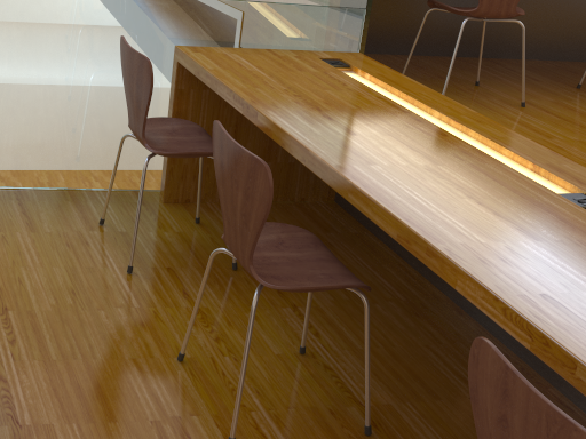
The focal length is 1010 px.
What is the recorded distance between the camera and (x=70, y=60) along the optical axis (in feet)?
12.0

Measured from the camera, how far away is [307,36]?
3918 millimetres

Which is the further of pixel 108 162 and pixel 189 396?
pixel 108 162

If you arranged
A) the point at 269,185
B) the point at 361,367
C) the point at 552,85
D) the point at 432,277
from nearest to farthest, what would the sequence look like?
the point at 269,185 → the point at 361,367 → the point at 432,277 → the point at 552,85

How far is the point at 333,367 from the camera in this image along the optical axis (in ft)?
9.34

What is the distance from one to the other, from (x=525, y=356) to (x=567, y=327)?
1.24 meters

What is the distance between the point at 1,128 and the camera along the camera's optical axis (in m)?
3.67

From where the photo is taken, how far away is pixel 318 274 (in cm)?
249

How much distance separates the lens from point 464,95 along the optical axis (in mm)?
4583

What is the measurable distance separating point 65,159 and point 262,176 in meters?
1.78

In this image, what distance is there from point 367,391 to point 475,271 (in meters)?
0.61

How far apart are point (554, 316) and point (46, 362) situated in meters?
1.35

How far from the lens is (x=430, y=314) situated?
327 cm

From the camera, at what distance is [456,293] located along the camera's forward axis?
337 cm

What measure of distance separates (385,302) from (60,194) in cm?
132

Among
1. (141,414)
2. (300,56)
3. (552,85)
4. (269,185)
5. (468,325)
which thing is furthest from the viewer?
(552,85)

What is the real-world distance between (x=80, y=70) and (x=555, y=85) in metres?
2.46

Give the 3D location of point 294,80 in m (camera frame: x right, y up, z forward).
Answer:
(0.00, 0.46, 3.39)

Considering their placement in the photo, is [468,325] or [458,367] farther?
[468,325]

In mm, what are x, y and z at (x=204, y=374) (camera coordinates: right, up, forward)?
(-236, -412, 2699)

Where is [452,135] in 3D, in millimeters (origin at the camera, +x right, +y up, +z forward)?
(455, 243, 2981)

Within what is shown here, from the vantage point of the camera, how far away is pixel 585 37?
571cm

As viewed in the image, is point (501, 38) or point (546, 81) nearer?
point (546, 81)
